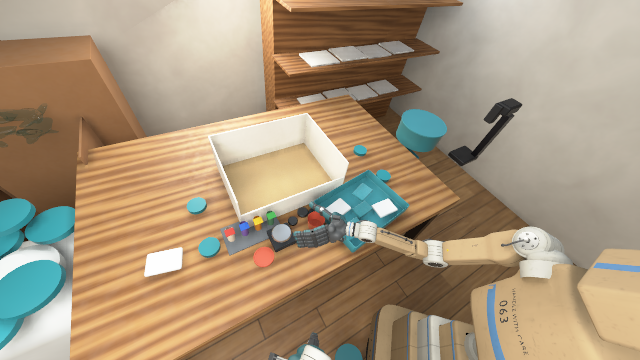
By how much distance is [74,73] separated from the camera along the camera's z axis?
130.1 cm

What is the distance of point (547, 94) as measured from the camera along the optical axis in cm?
191.4

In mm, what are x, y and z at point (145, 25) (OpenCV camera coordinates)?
(-1261, -1117, 1721)

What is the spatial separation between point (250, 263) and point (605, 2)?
8.768 ft

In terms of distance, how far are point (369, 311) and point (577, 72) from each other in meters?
2.290

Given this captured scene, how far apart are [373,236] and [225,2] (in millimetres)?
2080

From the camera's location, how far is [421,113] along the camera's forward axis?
1778 mm

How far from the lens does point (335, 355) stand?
1.349 m

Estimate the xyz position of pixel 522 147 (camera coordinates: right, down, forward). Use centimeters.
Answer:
(184.9, -29.7, 217.5)

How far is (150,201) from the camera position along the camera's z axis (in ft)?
3.972

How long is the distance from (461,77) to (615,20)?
101.8 centimetres

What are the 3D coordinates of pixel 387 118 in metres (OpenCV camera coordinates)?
(0.914, -0.832, 3.224)

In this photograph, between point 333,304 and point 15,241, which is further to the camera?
point 333,304

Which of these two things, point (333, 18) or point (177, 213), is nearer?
point (177, 213)

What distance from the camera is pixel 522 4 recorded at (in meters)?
1.872

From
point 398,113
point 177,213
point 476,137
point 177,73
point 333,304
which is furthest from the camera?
point 398,113

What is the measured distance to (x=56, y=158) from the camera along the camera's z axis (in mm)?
1548

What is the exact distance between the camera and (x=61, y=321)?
1018mm

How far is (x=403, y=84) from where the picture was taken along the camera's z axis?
2.679m

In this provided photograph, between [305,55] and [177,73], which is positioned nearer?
[305,55]

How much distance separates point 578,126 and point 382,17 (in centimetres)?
179.0

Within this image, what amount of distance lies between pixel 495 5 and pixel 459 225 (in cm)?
192.5

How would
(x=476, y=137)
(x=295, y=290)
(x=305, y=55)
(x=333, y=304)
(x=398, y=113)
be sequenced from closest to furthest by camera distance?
(x=295, y=290) → (x=333, y=304) → (x=305, y=55) → (x=476, y=137) → (x=398, y=113)
